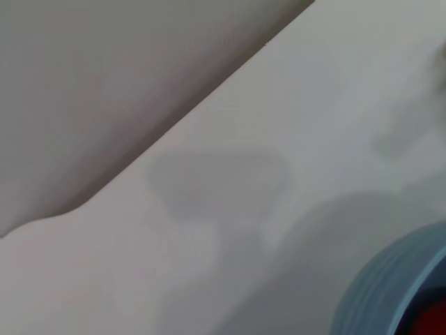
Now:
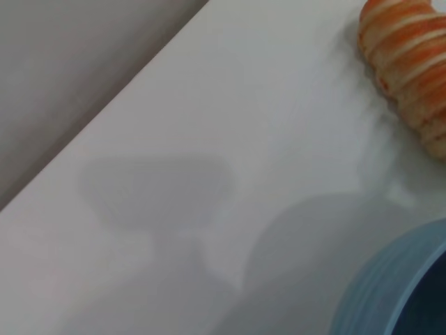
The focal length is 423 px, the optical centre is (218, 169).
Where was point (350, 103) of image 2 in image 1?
[443, 123]
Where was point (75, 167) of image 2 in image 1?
[162, 162]
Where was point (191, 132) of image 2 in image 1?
[274, 138]
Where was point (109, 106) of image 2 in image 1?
[198, 107]
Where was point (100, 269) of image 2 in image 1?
[177, 260]
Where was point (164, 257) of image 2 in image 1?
[237, 257]
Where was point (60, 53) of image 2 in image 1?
[161, 56]
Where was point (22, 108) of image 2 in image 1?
[123, 104]
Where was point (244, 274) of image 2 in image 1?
[316, 284]
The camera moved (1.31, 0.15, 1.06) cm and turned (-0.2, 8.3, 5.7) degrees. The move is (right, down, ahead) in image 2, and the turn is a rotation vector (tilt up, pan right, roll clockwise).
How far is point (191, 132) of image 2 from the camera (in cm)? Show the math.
Match in image 1: (274, 138)
Lens distortion: small
Corrected for the turn = (274, 138) rotated by (0.2, -8.3, -5.7) degrees = (209, 134)
Shift in x = 209 - 191 = 18 px
Pixels from centre = 209 - 218 = -9 px
Depth = (focal length × move right - pixels from centre × move ahead) / shift = (423 × 1.31 - (-9) × 1.06) / 18 = (554.13 - (-9.54)) / 18 = 563.67 / 18 = 31.3 cm
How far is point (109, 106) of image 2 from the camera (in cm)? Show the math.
Match in image 1: (198, 107)
Lens distortion: small
Corrected for the turn = (198, 107) rotated by (0.2, -8.3, -5.7) degrees = (129, 110)
Shift in x = 129 - 109 = 20 px
Pixels from centre = 129 - 218 = -89 px
Depth = (focal length × move right - pixels from centre × move ahead) / shift = (423 × 1.31 - (-89) × 1.06) / 20 = (554.13 - (-94.34)) / 20 = 648.47 / 20 = 32.4 cm
